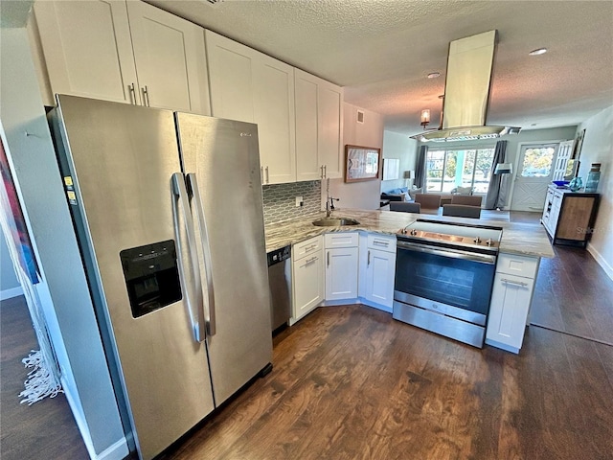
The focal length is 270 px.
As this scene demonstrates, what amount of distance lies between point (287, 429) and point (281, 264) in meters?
1.12

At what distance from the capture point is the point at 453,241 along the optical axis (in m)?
2.19

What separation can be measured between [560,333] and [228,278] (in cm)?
299

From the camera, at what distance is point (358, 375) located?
1987 millimetres

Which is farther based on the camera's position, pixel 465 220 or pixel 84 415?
pixel 465 220

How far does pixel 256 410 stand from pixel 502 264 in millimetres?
2067

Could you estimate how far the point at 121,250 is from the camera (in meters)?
1.16

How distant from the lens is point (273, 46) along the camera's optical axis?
211 cm

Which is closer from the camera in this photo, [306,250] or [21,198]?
[21,198]

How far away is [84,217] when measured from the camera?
1063 mm

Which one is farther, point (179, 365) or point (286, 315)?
point (286, 315)

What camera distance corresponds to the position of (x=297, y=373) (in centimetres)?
201

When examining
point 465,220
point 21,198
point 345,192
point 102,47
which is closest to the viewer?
point 21,198

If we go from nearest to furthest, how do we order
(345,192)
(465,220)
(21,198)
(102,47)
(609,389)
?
(21,198) < (102,47) < (609,389) < (465,220) < (345,192)

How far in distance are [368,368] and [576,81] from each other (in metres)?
4.05

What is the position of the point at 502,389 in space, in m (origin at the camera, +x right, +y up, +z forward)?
(1.35, -1.10, 1.83)

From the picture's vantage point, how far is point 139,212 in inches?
46.6

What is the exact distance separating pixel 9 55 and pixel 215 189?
0.91 metres

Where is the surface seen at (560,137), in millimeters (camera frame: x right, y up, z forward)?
(7048, 2562, 7363)

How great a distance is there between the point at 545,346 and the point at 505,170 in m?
7.26

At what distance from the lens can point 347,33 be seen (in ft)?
6.28

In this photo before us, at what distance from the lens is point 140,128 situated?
1154mm

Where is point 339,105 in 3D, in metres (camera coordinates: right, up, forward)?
(0.39, 1.48, 3.17)
